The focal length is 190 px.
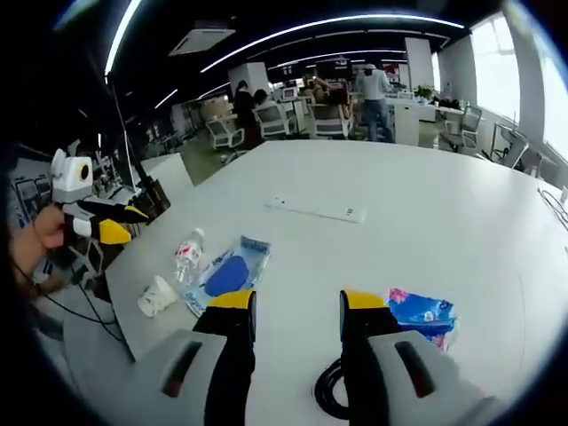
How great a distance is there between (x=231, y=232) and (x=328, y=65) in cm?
325.6

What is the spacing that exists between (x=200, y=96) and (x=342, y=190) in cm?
614.4

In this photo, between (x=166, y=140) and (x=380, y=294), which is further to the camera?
(x=166, y=140)

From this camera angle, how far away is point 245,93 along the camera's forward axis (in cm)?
299.4

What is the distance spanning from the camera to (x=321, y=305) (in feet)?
0.92

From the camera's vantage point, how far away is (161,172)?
169.2 centimetres

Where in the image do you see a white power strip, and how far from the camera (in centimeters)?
(317, 209), 49.3 centimeters

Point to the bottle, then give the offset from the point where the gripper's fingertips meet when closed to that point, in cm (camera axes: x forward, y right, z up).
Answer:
(187, 253), offset (24.0, -25.4, -5.2)

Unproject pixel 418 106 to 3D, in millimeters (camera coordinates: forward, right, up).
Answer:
(2041, 1862, 1506)

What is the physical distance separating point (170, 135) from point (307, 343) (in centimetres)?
605.4

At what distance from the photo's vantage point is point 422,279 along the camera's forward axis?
0.873 ft

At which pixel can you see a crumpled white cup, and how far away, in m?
[157, 295], 0.272 m

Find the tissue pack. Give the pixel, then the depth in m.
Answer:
(422,312), 0.200 m

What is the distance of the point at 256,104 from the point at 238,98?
843 millimetres

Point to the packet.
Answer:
(230, 271)

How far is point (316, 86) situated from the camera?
2090mm

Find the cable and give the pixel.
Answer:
(330, 390)

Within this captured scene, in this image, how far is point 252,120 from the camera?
10.362 feet

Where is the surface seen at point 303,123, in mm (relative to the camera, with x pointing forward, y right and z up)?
(3738, 212, 1774)

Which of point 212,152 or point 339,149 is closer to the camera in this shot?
point 339,149

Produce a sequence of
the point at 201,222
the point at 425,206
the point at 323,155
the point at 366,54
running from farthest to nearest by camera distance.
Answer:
the point at 366,54 > the point at 323,155 > the point at 201,222 > the point at 425,206

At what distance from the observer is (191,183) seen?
81.67 inches

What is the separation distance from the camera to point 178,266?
34.3 cm
